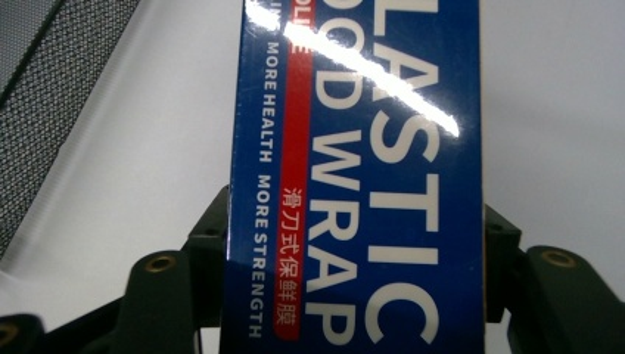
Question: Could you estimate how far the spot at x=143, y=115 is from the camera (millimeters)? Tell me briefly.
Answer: About 243 millimeters from the camera.

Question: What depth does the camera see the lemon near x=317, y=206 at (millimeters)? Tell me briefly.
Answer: This photo doesn't show any lemon.

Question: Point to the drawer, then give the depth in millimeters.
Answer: I don't see any drawer in this image.

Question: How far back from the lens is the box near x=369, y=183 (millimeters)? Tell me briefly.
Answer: Its depth is about 62 millimeters.

